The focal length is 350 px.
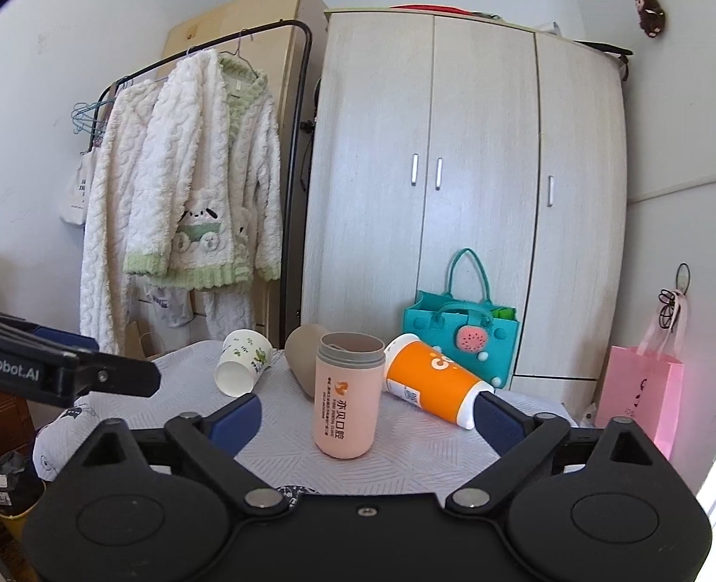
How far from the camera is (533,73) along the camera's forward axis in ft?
2.90

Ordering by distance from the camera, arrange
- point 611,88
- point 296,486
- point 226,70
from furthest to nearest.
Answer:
point 611,88
point 226,70
point 296,486

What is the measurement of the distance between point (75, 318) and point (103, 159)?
787 millimetres

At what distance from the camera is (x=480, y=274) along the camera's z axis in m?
1.00

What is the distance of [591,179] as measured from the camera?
90.9 cm

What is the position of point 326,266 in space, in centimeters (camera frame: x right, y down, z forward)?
(-9.8, -7.6, 107.7)

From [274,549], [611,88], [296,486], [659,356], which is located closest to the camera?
[274,549]

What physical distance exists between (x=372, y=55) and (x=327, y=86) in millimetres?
182

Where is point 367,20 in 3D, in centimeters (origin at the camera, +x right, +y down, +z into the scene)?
(2.7, -92.3, 93.0)

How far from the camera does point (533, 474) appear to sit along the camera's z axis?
0.193 ft

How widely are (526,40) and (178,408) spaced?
4.481ft

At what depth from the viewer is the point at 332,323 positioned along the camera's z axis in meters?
1.10

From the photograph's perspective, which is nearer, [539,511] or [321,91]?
[539,511]

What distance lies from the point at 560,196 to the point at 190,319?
1431 mm

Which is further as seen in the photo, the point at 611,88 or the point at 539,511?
the point at 611,88

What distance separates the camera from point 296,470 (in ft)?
0.93

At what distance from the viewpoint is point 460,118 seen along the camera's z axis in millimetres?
953

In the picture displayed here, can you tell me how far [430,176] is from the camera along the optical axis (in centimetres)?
99.4

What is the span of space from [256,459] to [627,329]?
3.731ft

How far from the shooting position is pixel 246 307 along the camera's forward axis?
112.7 cm

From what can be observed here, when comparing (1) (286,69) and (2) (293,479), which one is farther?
(1) (286,69)

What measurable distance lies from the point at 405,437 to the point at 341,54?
3.694ft

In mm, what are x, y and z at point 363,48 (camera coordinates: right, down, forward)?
(15, -799, 952)
